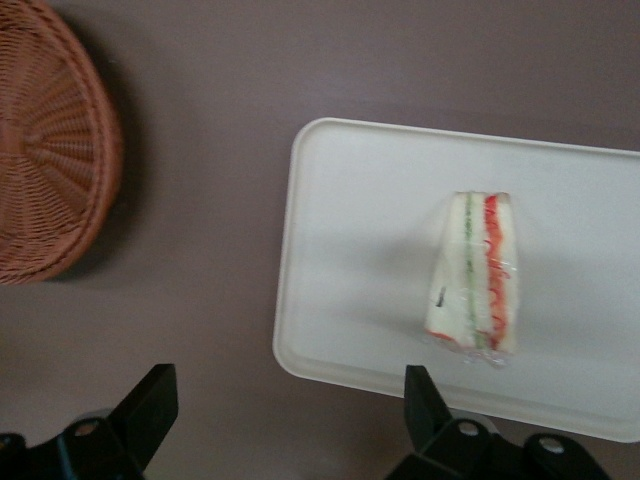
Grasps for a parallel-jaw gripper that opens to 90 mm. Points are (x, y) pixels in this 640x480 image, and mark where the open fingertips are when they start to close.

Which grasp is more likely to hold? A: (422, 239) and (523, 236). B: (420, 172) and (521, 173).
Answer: A

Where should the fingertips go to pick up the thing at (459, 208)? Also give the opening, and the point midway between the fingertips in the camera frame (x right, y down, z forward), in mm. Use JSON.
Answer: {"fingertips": [[420, 268], [522, 274]], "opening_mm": 84, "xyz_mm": [127, 22, 332]}

